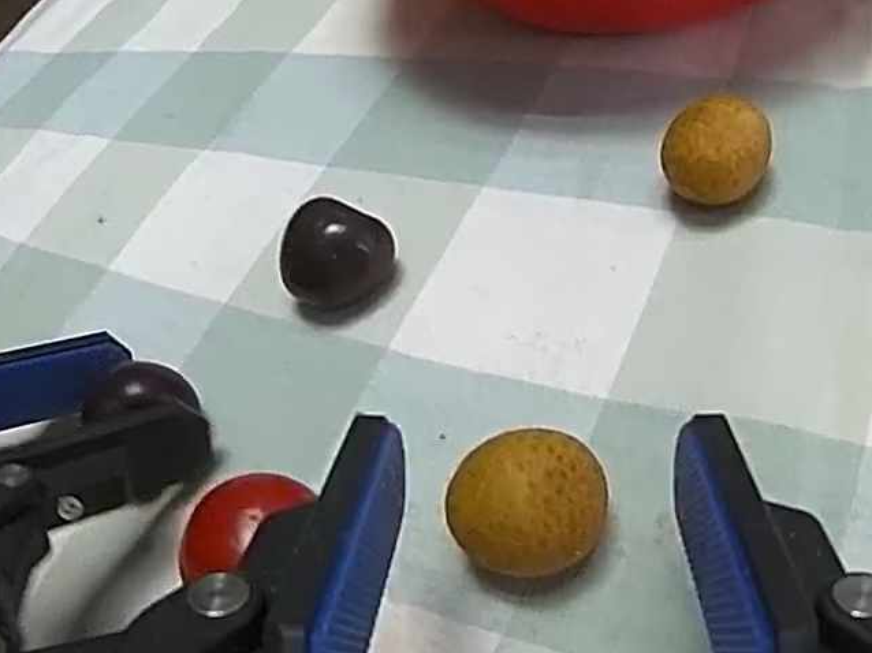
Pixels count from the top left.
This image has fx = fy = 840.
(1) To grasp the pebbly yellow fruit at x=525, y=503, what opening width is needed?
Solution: My estimate is 2.9cm.
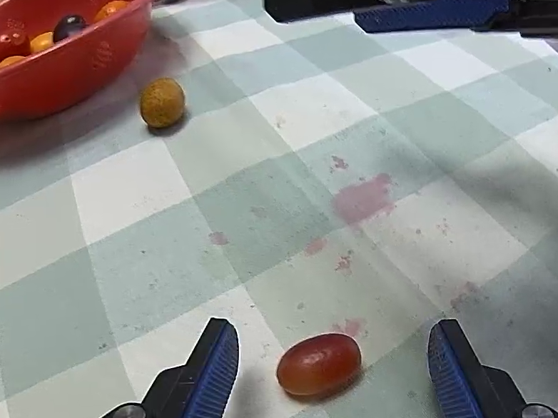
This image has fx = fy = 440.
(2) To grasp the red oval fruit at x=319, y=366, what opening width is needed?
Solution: My estimate is 2.7cm.
